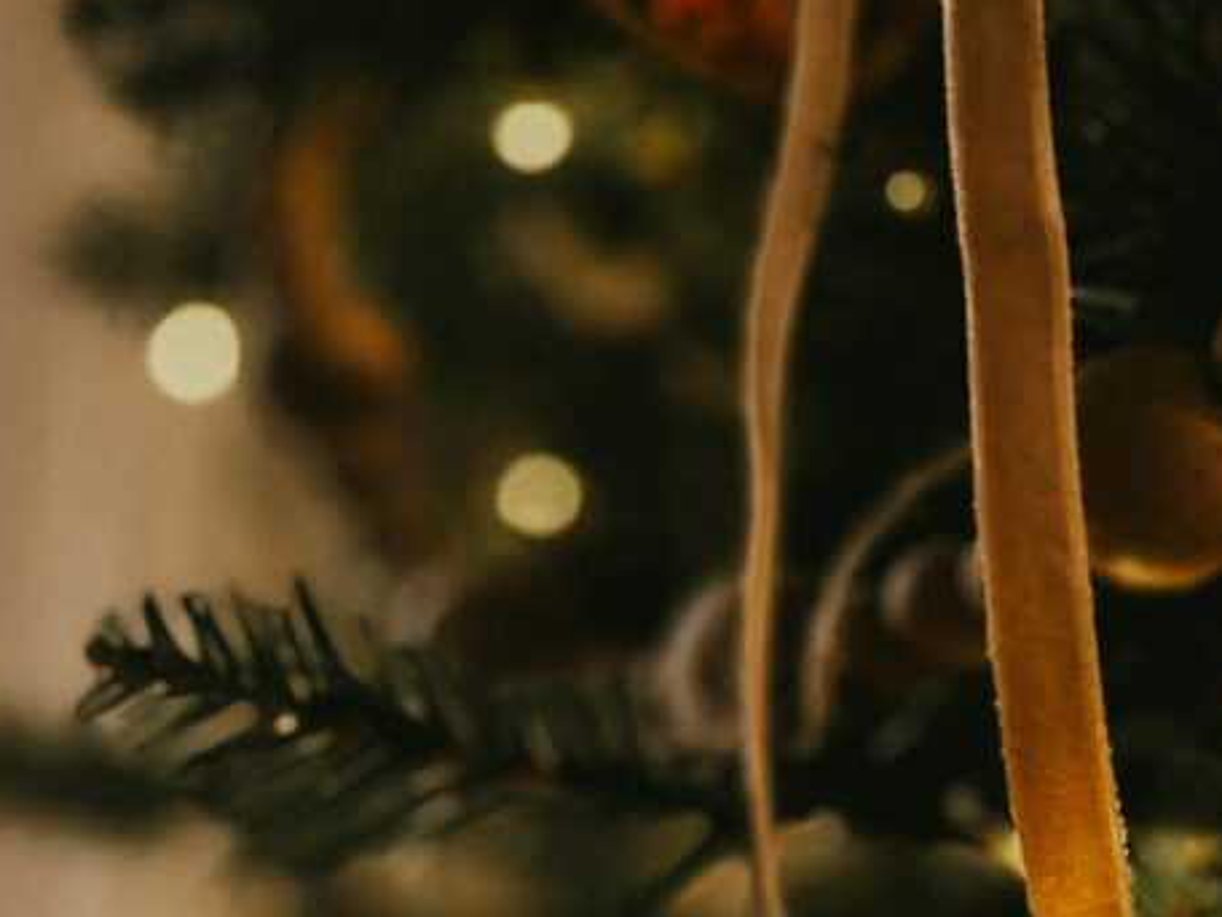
the artificial pine branch at pixel 355,733 depth estimate = 32.4 cm.
